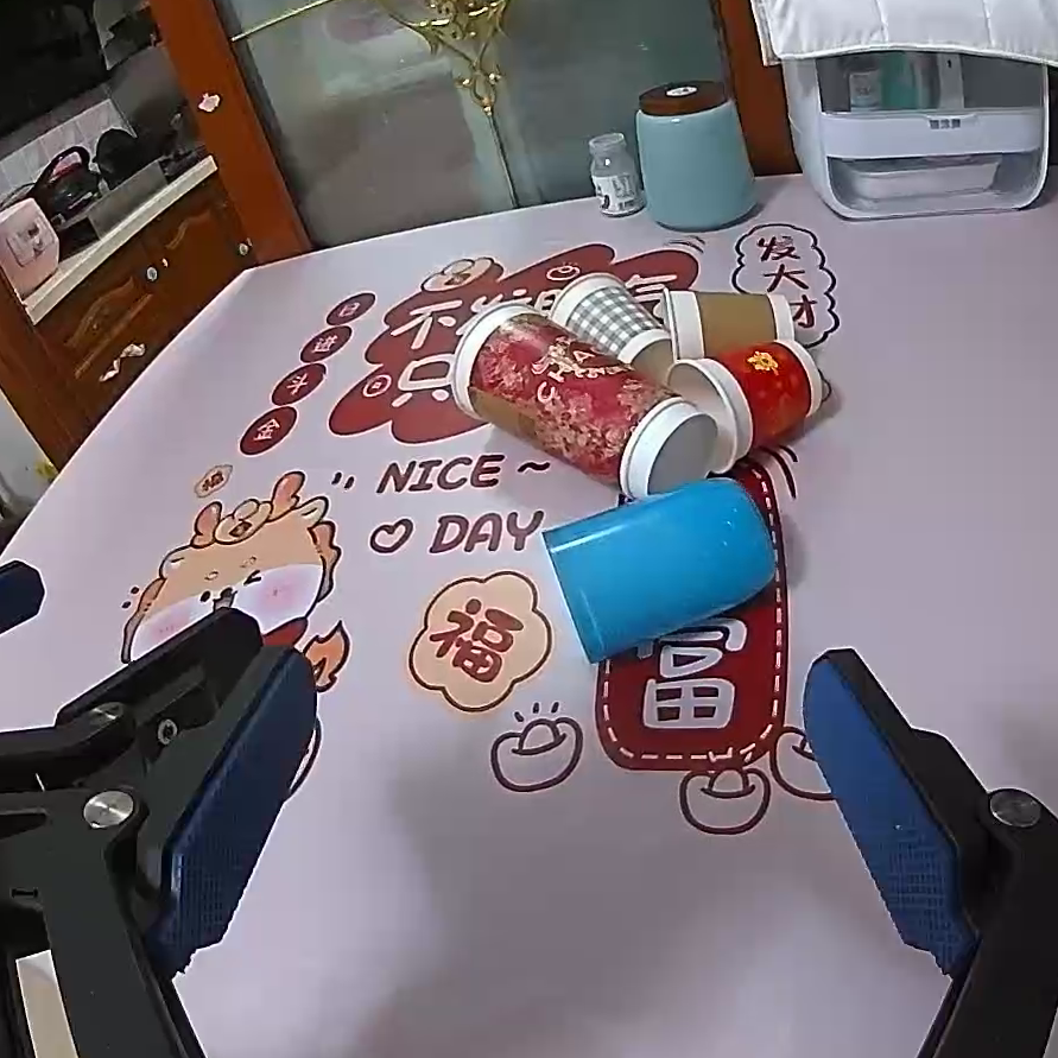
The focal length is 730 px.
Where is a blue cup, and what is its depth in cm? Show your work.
Pixel: (642, 570)
Edge pixels: (565, 599), (765, 524)
Span in the image = sqrt((765 - 565)^2 + (599 - 524)^2) = 214 px
True span: about 10.3 cm
Depth = focal length * true span / span in the image = 730 * 10.3 / 214 = 35.1 cm
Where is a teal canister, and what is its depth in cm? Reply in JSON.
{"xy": [695, 163], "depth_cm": 65.4}
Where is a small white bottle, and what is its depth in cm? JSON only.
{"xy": [616, 173], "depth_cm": 74.5}
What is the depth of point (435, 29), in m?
0.76
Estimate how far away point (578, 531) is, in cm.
34.9
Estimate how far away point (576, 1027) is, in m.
0.23
